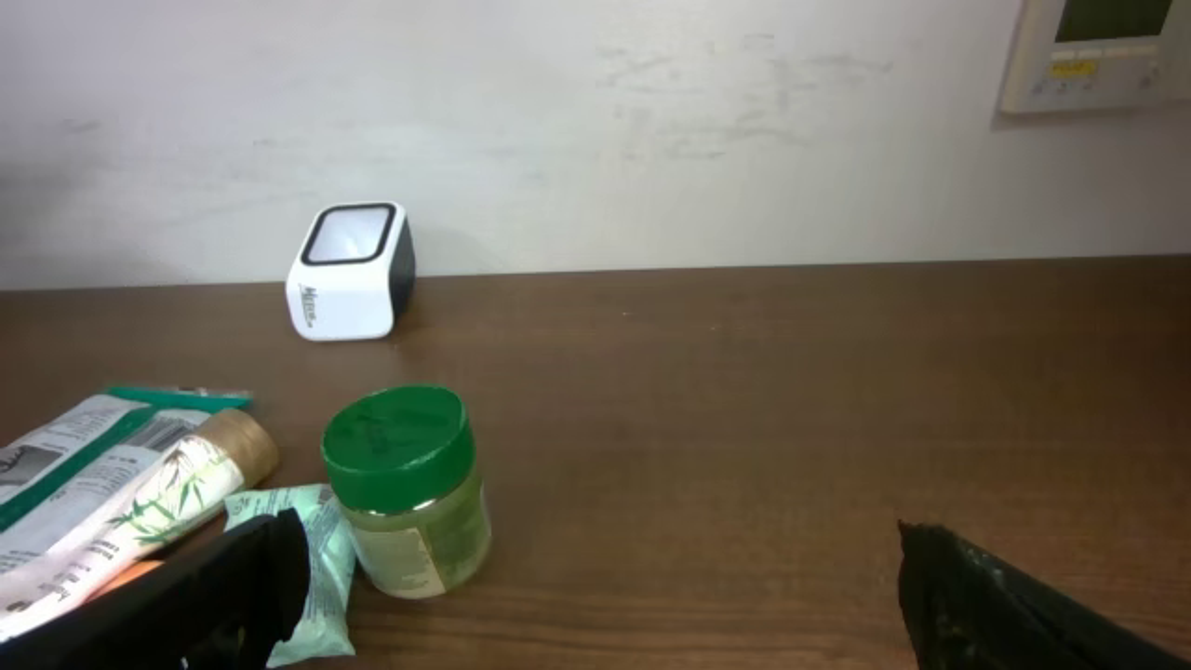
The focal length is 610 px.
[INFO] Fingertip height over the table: 18 centimetres
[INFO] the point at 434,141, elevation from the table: 14 centimetres
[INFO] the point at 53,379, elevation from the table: 0 centimetres
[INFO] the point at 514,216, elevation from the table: 6 centimetres
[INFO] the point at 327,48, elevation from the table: 23 centimetres
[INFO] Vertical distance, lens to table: 25 centimetres
